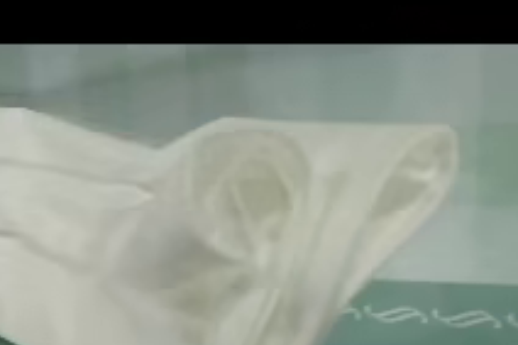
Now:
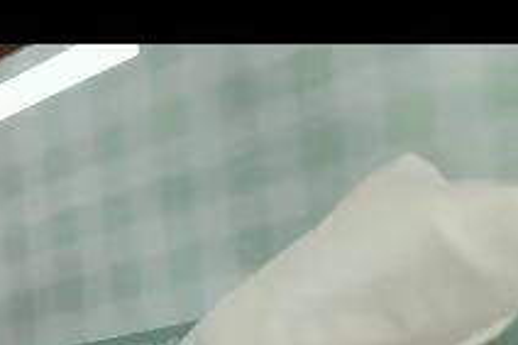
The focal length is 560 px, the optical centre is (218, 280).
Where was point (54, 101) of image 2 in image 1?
out of view
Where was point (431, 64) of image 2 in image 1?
out of view
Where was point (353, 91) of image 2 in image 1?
out of view
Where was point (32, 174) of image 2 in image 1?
out of view
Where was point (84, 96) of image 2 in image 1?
out of view
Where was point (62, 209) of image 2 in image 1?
out of view
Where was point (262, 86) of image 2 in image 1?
out of view
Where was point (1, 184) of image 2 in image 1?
out of view
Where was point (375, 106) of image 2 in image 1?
out of view
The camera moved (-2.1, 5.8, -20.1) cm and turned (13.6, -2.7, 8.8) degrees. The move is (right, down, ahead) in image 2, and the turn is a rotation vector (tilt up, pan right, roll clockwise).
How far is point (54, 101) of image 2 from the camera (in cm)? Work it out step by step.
Match in image 1: out of view, so can't triangulate
Estimated depth ≈ 66.3 cm
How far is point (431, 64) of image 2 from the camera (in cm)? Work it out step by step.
Match in image 1: out of view, so can't triangulate
Estimated depth ≈ 47.9 cm
